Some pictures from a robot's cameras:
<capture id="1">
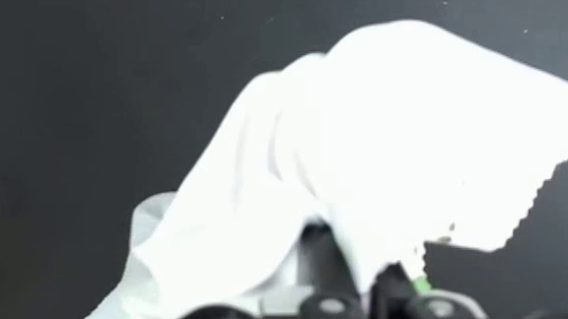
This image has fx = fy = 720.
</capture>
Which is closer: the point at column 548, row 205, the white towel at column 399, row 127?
The white towel at column 399, row 127
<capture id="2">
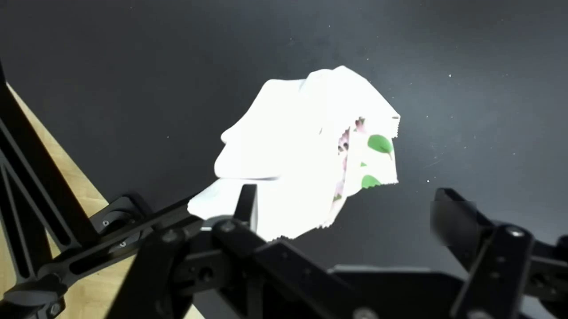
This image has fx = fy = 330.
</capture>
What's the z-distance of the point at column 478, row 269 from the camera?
8.9 cm
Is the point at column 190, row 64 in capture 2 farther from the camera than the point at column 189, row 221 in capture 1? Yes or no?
Yes
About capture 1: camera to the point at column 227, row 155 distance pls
16.6 cm
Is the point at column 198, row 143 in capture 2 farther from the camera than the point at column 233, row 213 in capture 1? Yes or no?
Yes
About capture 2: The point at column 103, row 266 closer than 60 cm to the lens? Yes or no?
Yes
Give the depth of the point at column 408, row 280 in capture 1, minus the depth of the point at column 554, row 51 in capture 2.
-28.3 cm
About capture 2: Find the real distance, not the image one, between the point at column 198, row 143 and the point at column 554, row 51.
48.8 cm
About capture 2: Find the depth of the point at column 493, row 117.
44.4 cm
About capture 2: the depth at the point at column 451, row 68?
43.1 cm
